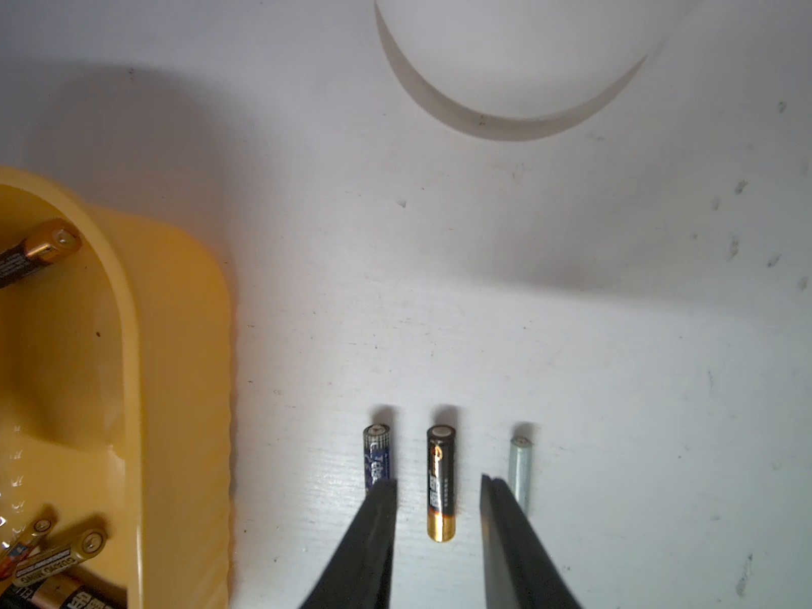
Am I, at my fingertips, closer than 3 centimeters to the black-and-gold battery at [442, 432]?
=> no
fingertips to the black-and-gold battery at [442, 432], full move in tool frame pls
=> The fingertips will meet the black-and-gold battery at [442, 432] after a gripper-frame move of 0.3 centimeters to the right, 3.6 centimeters down and 5.7 centimeters forward.
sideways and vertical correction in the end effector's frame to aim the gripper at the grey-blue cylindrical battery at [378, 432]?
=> It's 2.7 centimeters to the left and 3.8 centimeters down in the gripper's frame.
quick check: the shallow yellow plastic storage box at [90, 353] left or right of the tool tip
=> Should be left.
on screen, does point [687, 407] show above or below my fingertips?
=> In the shot, point [687, 407] is above the fingertips.
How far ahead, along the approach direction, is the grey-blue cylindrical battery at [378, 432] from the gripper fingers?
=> Around 5.8 centimeters to go.
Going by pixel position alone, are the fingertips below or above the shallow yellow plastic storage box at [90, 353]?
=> In the shot, the fingertips are below the shallow yellow plastic storage box at [90, 353].
